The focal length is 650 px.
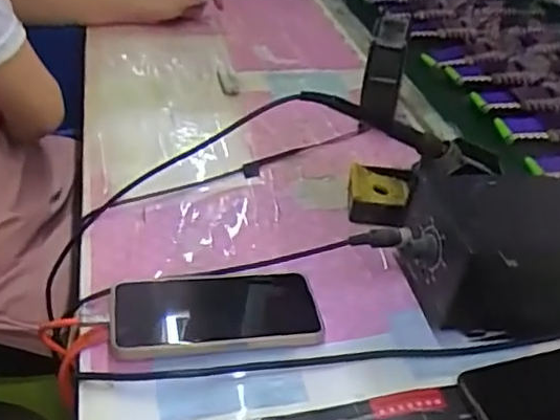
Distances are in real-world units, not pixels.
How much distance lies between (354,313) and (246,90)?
38.7 cm

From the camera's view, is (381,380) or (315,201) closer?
(381,380)

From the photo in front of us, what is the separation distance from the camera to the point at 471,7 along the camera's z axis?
3.558 ft

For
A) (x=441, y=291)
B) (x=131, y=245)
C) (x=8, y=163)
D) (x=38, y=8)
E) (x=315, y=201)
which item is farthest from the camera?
(x=38, y=8)

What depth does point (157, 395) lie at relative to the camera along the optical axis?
1.517 feet

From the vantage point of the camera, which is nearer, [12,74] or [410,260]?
[410,260]

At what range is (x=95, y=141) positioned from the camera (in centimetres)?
74.6

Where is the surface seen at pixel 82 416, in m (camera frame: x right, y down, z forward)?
(-0.139, 0.145, 0.453)

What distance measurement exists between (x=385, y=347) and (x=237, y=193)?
229 mm

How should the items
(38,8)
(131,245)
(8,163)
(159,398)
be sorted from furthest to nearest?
(38,8), (8,163), (131,245), (159,398)

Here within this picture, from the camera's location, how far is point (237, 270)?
559 mm

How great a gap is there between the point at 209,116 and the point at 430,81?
34.1cm

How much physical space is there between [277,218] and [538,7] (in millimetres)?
766

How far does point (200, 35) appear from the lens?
97.7 centimetres

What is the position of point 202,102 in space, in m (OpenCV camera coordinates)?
(-0.097, -0.135, 0.807)

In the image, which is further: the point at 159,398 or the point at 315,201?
the point at 315,201

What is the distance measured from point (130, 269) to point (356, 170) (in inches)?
9.78

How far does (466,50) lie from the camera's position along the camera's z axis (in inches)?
36.90

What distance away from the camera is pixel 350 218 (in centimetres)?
64.1

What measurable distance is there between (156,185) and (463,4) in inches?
27.61

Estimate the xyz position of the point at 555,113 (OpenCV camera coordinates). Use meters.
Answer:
(0.343, -0.120, 0.801)

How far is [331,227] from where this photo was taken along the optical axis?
63.8 centimetres

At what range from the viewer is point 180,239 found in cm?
60.7
